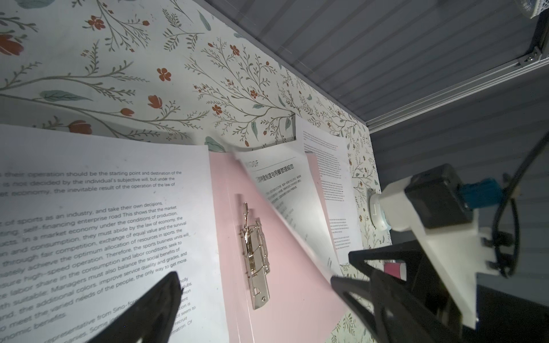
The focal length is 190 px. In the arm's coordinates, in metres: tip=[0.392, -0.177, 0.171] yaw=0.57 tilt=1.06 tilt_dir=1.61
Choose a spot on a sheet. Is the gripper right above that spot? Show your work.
Sheet: at (107, 219)
Going straight down, the gripper lands at: (172, 270)
Error right in the image ≈ -0.063 m
Error up in the image ≈ 0.041 m
Image right, in the arm's axes = (cos(yaw), sin(yaw)) = (cos(0.57), sin(0.57)) = (0.842, 0.540)
Image up, in the arm's axes = (-sin(yaw), cos(yaw)) = (-0.540, 0.842)
Move = error right · image right + error up · image up = -0.063 · (0.842, 0.540) + 0.041 · (-0.540, 0.842) = (-0.075, 0.001) m
New position = tip + move = (0.392, -0.177) + (-0.075, 0.001) = (0.317, -0.176) m
Distance to move = √((-0.075)² + 0.001²) = 0.075 m
Lined up (within 0.02 m)? 0.075 ≥ 0.02, so no
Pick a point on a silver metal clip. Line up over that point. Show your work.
Silver metal clip: at (256, 254)
Going straight down, the gripper lands at: (172, 270)
Error right in the image ≈ 0.102 m
Error up in the image ≈ 0.015 m
Image right, in the arm's axes = (cos(yaw), sin(yaw)) = (cos(0.57), sin(0.57)) = (0.842, 0.540)
Image up, in the arm's axes = (-sin(yaw), cos(yaw)) = (-0.540, 0.842)
Move = error right · image right + error up · image up = 0.102 · (0.842, 0.540) + 0.015 · (-0.540, 0.842) = (0.078, 0.068) m
New position = tip + move = (0.392, -0.177) + (0.078, 0.068) = (0.470, -0.109) m
Distance to move = √(0.078² + 0.068²) = 0.103 m
Lined up already (within 0.02 m)? 0.103 ≥ 0.02, so no
